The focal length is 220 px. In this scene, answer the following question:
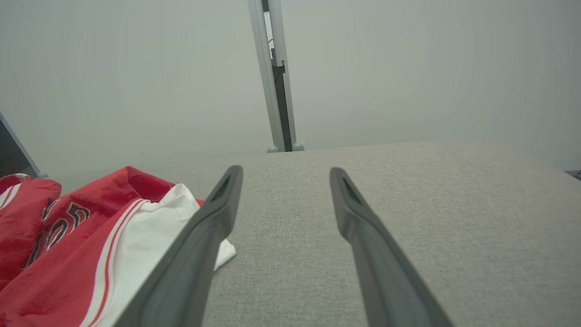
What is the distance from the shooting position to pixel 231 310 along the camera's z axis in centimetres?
17.3

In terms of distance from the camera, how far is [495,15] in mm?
525

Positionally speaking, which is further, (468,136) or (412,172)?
(468,136)

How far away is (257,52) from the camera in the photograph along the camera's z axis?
0.614 m

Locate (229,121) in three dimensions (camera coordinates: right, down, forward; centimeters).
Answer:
(-19.2, -13.0, 71.3)

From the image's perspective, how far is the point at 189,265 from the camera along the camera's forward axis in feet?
0.208

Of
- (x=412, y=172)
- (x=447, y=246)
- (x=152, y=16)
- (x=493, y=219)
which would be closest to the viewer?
(x=447, y=246)

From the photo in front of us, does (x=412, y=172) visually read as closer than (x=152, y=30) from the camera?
Yes

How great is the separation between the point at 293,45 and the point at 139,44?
1.447ft

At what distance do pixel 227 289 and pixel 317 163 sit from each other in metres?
0.230

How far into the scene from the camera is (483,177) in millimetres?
281

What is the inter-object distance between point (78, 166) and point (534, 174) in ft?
4.145

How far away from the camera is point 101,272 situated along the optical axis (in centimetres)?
20.0

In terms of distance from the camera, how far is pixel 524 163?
0.302 metres

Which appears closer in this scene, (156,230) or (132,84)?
(156,230)

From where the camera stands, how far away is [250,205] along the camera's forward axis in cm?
28.2

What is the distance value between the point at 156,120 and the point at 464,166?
2.678ft

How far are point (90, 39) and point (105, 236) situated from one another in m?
0.708

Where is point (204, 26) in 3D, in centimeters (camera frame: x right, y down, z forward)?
(-23.1, -36.4, 58.9)

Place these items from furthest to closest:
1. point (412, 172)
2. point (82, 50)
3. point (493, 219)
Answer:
1. point (82, 50)
2. point (412, 172)
3. point (493, 219)

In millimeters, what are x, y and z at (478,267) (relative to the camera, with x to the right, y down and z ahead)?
(156, 88, 178)

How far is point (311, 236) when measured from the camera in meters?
0.226

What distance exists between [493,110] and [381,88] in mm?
343
